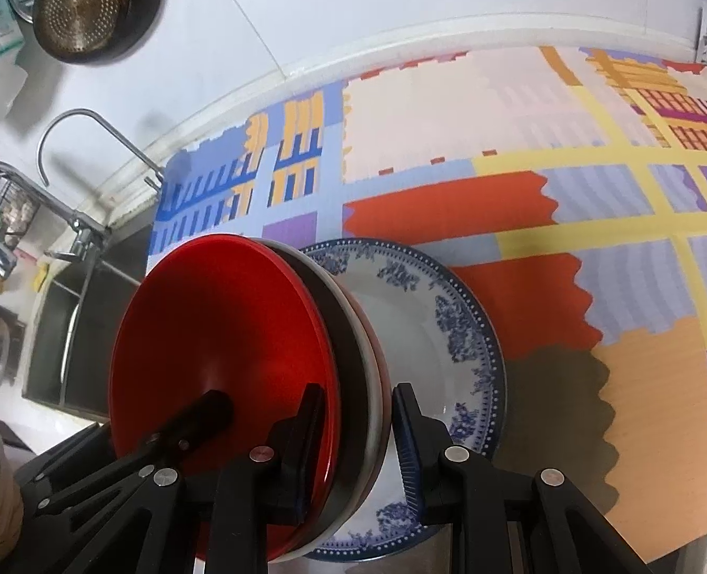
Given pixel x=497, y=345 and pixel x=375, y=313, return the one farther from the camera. pixel x=375, y=313
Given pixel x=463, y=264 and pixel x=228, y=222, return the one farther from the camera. pixel x=228, y=222
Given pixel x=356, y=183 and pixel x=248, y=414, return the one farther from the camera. pixel x=356, y=183
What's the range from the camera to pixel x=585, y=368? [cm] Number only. 15.9
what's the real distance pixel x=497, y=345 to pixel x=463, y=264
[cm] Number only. 7.3
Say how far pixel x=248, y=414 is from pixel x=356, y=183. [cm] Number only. 22.2
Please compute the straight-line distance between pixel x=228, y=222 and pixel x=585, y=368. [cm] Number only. 35.6
